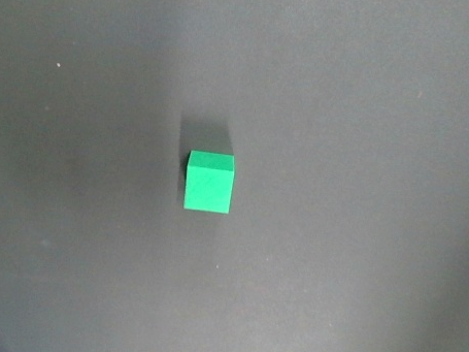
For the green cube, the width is 3.5 cm.
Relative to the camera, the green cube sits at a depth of 29.1 cm.
